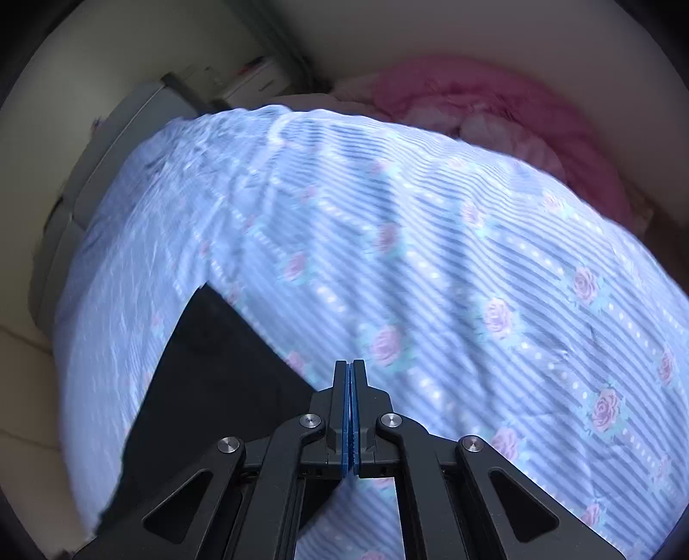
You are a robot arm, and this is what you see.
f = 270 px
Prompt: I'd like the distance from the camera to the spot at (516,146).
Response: 48.3 centimeters.

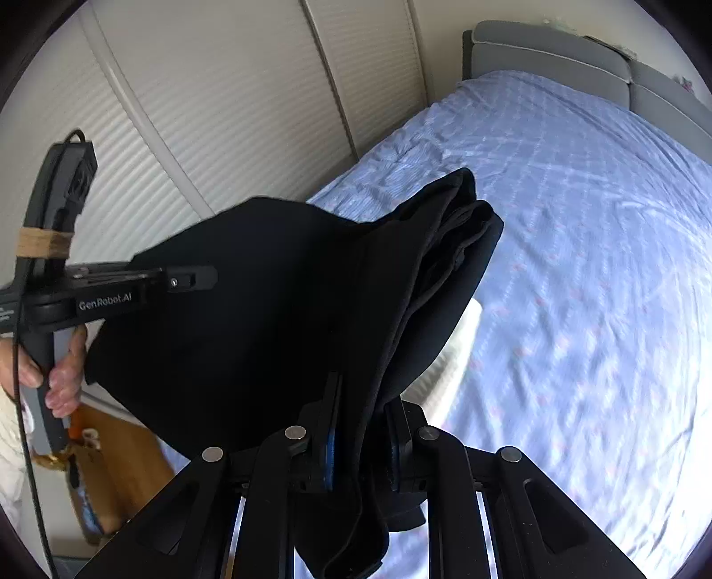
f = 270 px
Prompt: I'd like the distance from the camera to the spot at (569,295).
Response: 32.3 centimeters.

